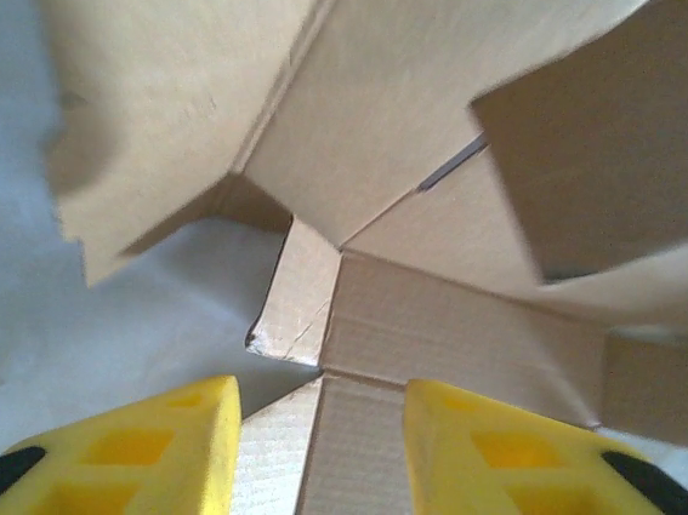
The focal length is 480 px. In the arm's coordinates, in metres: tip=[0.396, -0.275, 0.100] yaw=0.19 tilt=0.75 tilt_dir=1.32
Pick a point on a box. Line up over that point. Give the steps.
Box: pixel (478, 265)
Going straight down, the gripper lands at: (234, 369)
Gap right in the picture ≈ 0.092 m
Gap up in the picture ≈ 0.038 m
Picture right, in the arm's axes = (cos(yaw), sin(yaw)) = (cos(0.19), sin(0.19)) = (0.982, 0.189)
Picture up, in the arm's axes = (-sin(yaw), cos(yaw)) = (-0.189, 0.982)
Move = gap right * picture right + gap up * picture up = 0.092 * (0.982, 0.189) + 0.038 * (-0.189, 0.982) = (0.083, 0.055) m
Target = tip + move = (0.396, -0.275) + (0.083, 0.055) = (0.479, -0.220) m
Length of the move = sqrt(0.083^2 + 0.055^2) = 0.100 m
Lined up before moving (within 0.02 m)? 0.100 >= 0.02, so no
